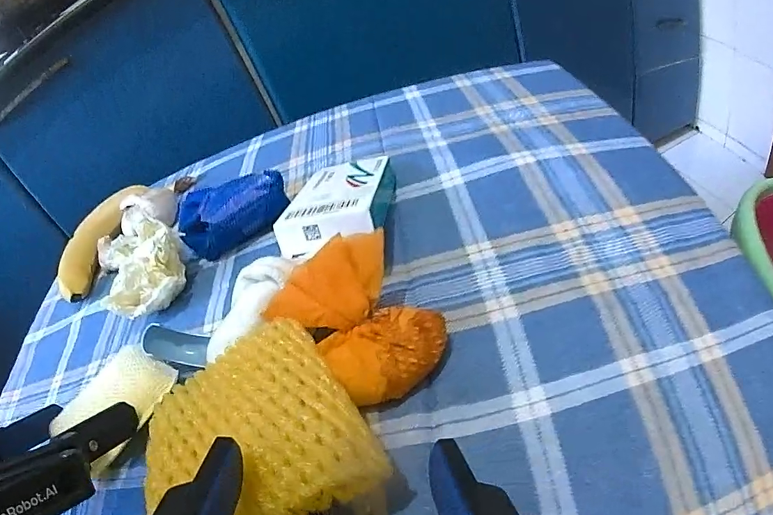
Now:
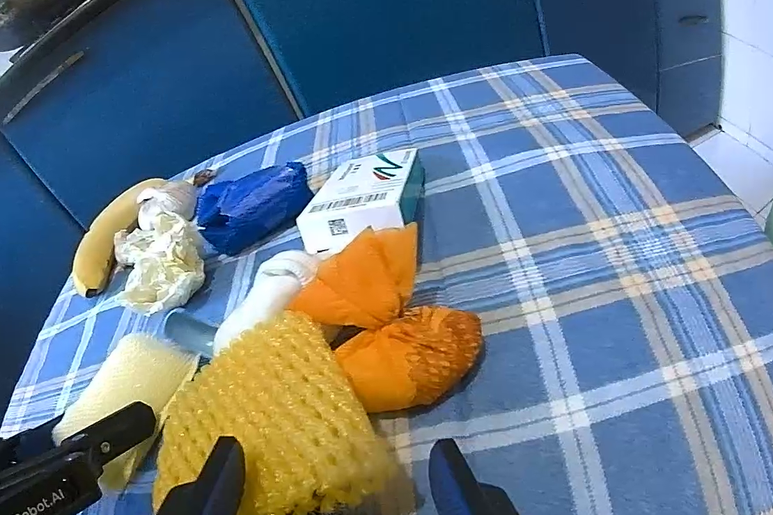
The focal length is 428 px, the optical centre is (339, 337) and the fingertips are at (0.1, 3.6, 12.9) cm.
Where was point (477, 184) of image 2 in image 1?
[445, 189]
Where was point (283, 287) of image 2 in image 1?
[263, 292]
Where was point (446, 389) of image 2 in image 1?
[414, 384]
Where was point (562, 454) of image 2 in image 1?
[523, 441]
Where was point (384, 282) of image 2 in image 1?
[354, 285]
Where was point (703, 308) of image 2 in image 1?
[662, 304]
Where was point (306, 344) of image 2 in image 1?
[299, 350]
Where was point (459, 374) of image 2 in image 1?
[426, 370]
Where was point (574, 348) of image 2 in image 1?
[535, 343]
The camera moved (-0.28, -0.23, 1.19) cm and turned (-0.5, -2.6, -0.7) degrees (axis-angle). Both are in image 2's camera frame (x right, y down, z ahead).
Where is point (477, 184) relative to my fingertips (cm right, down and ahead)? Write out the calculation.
Same point in image 1: (445, 189)
Lens distortion: too large to triangulate
Depth ≈ 22.4 cm
Right of the camera ≈ 7.9 cm
Down from the camera ≈ -8.7 cm
From the fingertips = (right, down, depth) - fingertips = (7.9, -8.7, 22.4) - (0.1, 3.6, 12.9) = (7.8, -12.3, 9.5) cm
If I closed now, would that point be between the fingertips? no
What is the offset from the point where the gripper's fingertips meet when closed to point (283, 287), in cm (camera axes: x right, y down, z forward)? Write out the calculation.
Same point in image 1: (263, 292)
Lens distortion: small
Without the rotation = (263, 292) rotated by (0.5, 2.6, 0.7) degrees = (283, 288)
Disparity in y = 288 - 287 = 1 px, too small to triangulate
Depth ≈ 16.8 cm
Right of the camera = (x - centre x) · depth / focal length = (283 - 339) · 16.8 / 428 = -2.2 cm
Down from the camera = (y - centre y) · depth / focal length = (287 - 337) · 16.8 / 428 = -2.0 cm
From the fingertips = (right, down, depth) - fingertips = (-2.2, -2.0, 16.8) - (0.1, 3.6, 12.9) = (-2.3, -5.6, 3.9) cm
If I closed now, would that point be between the fingertips? no
